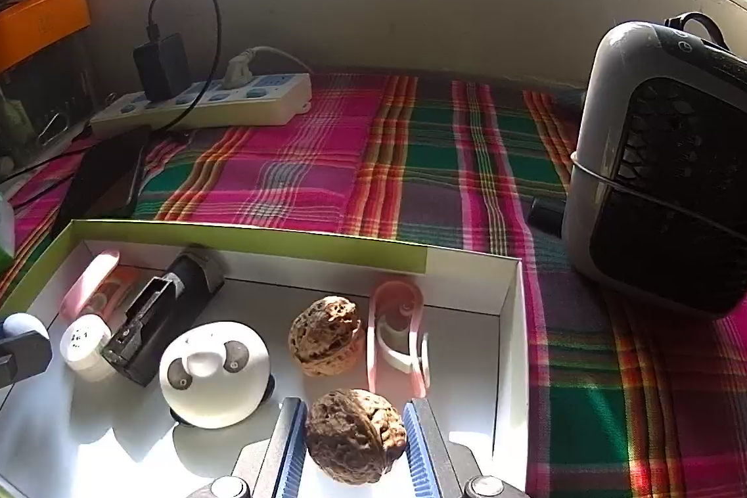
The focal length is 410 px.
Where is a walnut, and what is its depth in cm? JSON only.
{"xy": [355, 432], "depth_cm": 10.6}
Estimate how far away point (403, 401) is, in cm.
15.0
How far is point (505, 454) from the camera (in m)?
0.12
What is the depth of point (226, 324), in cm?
15.4
